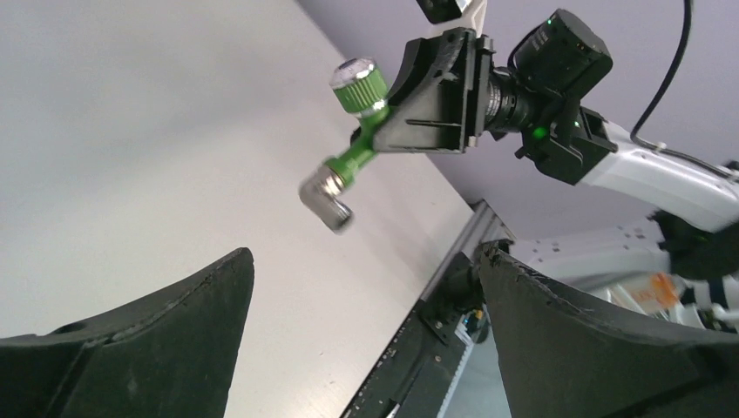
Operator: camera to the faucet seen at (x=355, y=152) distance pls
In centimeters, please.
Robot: 28.7 centimeters from the camera.
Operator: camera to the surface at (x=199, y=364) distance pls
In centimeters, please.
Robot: 10.0 centimeters from the camera.
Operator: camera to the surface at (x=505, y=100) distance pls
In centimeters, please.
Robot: 34.6 centimeters from the camera.
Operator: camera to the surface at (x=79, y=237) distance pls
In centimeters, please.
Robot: 39.4 centimeters from the camera.
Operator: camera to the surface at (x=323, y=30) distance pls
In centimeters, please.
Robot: 90.4 centimeters from the camera.
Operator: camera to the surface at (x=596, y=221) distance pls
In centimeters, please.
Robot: 80.9 centimeters from the camera.
